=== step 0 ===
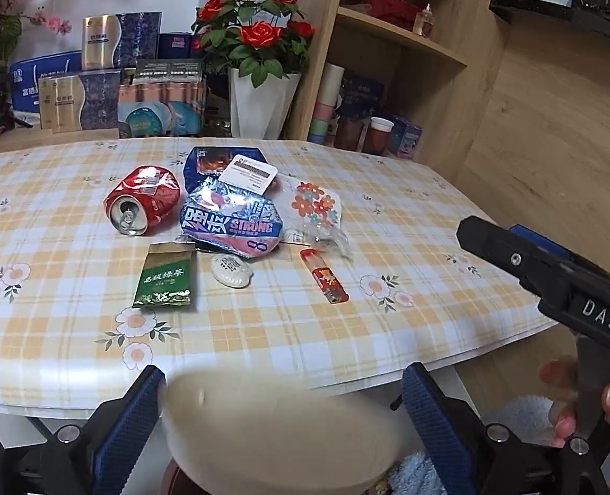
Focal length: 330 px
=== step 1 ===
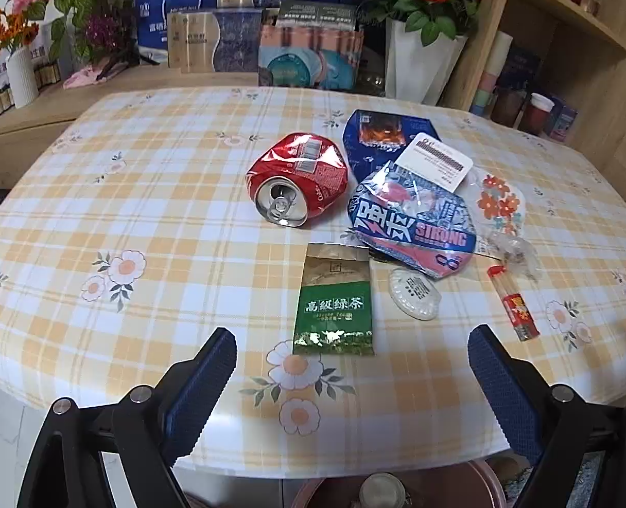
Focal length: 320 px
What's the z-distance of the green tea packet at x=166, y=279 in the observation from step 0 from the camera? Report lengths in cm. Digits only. 28.6
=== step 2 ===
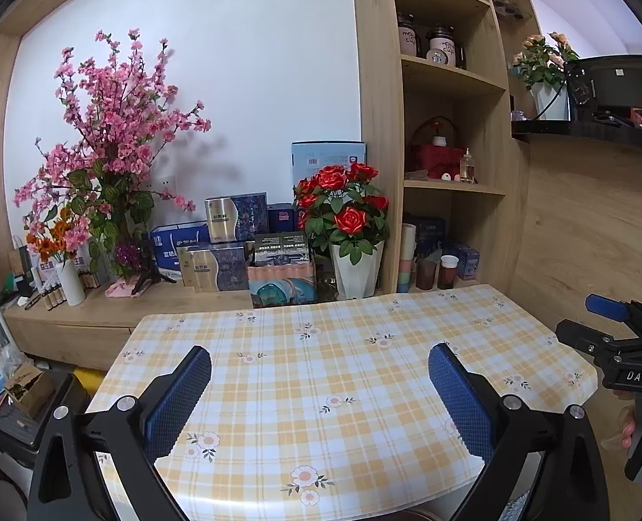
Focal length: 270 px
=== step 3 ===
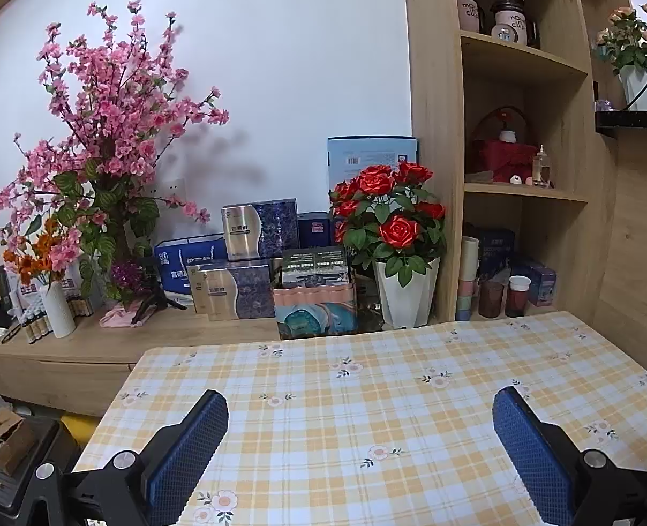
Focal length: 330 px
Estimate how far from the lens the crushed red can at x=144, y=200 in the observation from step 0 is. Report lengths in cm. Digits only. 33.4
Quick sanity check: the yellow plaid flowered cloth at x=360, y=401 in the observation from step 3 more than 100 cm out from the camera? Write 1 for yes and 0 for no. 0
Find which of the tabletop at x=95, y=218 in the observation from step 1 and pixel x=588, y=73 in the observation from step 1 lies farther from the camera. pixel x=588, y=73 in the observation from step 1
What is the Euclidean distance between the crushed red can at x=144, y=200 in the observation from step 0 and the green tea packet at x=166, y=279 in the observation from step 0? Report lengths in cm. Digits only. 10.9
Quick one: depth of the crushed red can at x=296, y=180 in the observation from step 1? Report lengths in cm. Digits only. 26.3
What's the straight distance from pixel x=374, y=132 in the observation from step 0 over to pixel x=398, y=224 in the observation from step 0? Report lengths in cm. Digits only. 42.8
